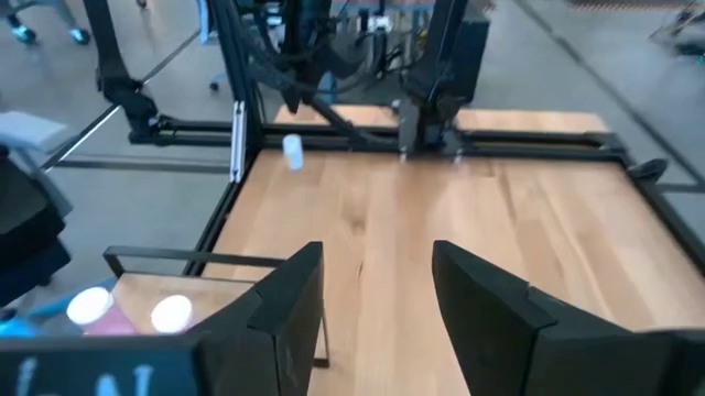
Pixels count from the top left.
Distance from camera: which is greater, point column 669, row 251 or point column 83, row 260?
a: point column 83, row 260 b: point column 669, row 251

a

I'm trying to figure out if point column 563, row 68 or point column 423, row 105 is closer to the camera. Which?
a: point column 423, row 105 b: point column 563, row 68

a

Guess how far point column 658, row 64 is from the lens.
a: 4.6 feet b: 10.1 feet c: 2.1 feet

b

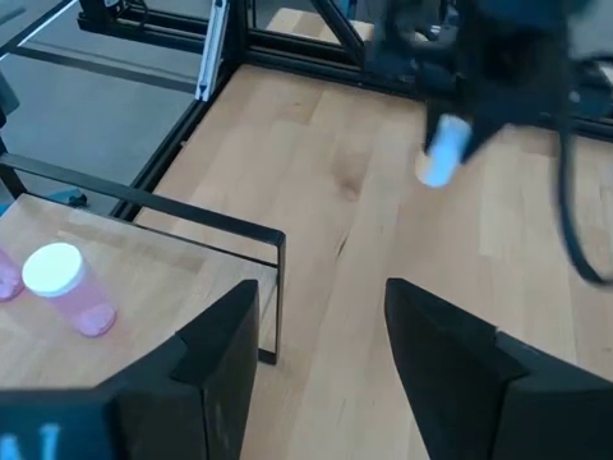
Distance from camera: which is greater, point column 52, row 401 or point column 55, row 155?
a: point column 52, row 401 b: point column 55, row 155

b

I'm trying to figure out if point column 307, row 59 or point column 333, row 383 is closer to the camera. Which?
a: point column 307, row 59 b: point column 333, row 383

b

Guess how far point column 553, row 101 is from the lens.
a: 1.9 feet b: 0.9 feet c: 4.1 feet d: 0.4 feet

b

